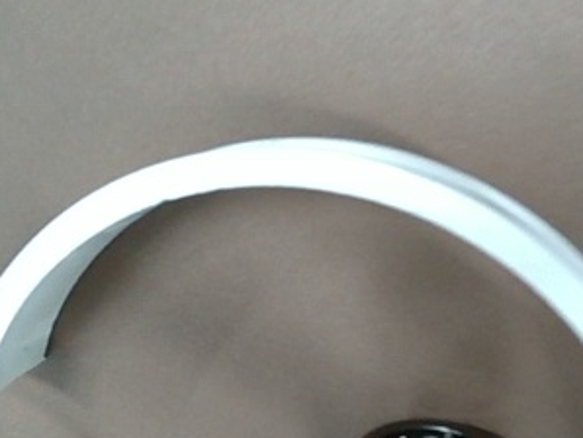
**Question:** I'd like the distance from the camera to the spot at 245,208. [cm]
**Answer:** 17.0 cm.

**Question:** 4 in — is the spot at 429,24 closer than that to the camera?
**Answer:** Nope.

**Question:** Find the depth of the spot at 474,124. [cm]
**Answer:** 15.1 cm.

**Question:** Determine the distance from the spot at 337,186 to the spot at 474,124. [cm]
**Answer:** 3.3 cm.

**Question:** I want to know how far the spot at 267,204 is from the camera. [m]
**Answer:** 0.169 m.

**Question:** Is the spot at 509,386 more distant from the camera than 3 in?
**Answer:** Yep.

